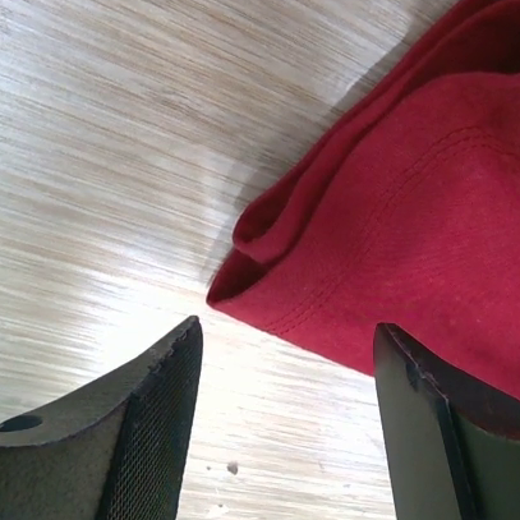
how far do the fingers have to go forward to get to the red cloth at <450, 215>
Roughly 2.3 cm
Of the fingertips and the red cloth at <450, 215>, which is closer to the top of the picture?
The red cloth at <450, 215>
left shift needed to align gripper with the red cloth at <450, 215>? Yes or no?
No
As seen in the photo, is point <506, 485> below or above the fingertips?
Below
